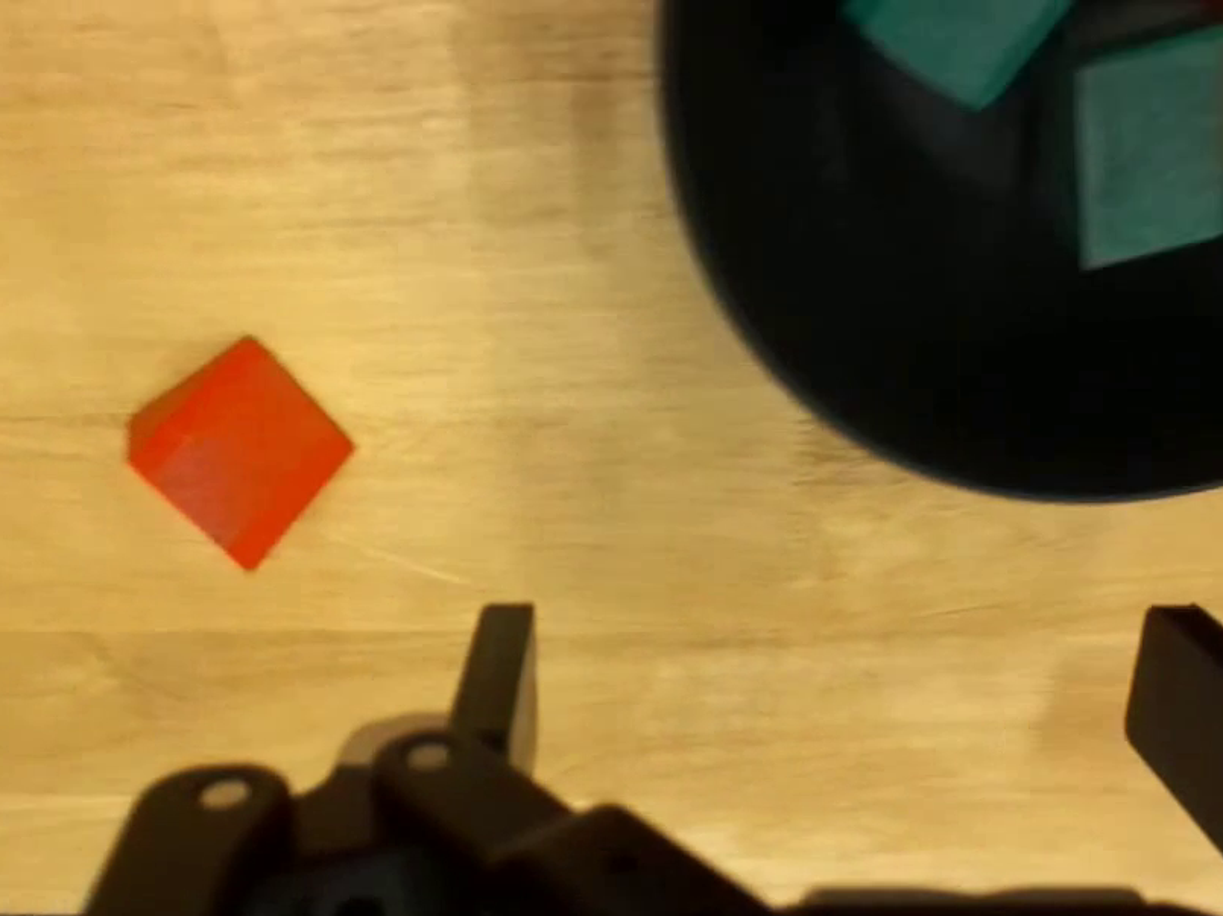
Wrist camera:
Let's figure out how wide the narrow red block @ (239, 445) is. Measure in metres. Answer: 0.041
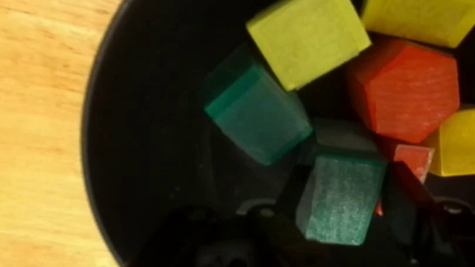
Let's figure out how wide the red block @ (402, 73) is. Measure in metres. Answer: 0.042
